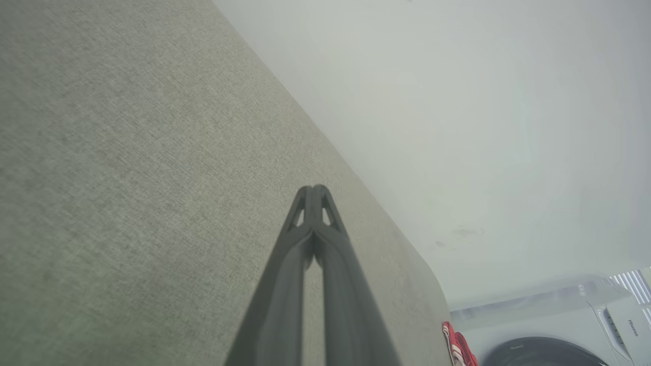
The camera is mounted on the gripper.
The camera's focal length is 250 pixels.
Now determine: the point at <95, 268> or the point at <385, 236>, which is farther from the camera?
The point at <385, 236>
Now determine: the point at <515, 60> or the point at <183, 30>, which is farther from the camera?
The point at <515, 60>
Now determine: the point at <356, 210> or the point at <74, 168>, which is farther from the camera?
The point at <356, 210>
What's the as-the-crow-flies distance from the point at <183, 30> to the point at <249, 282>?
Roughly 10.2in
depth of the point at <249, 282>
Roughly 7.5in
